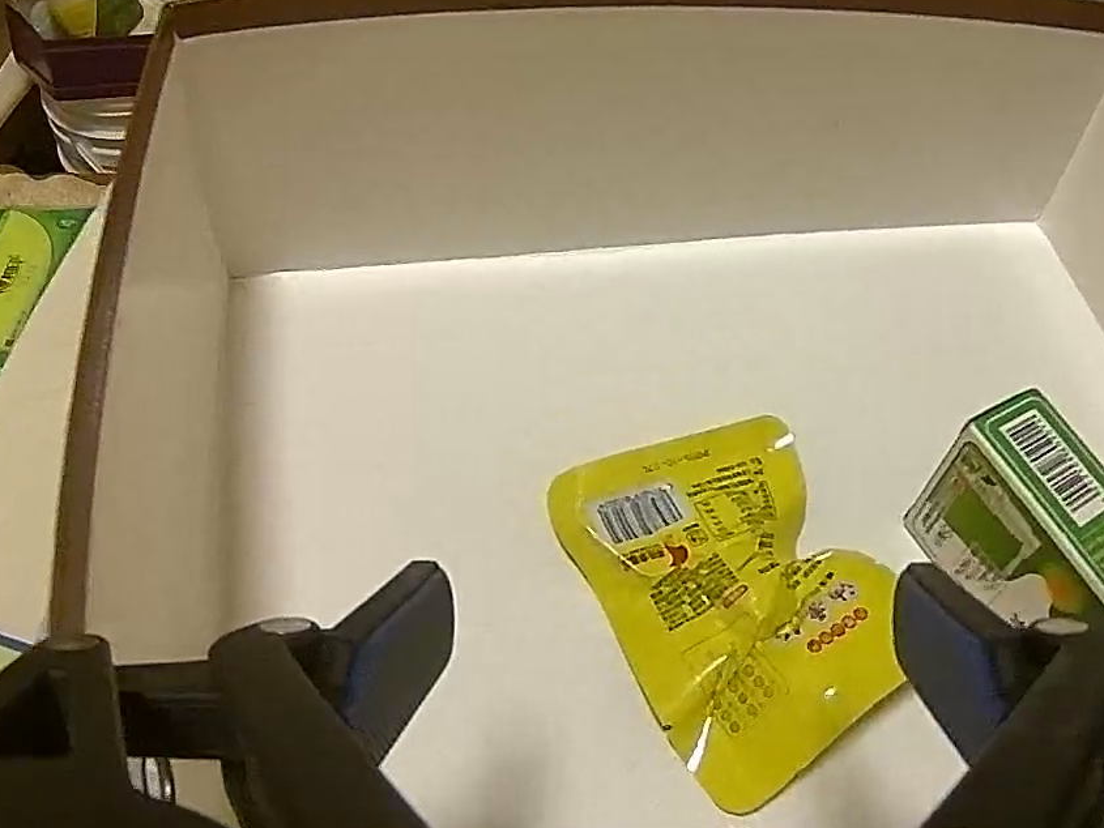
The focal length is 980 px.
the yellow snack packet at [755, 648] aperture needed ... 65mm
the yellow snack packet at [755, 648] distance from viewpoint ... 259mm
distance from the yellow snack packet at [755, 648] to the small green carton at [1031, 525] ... 84mm
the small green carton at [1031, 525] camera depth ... 256mm
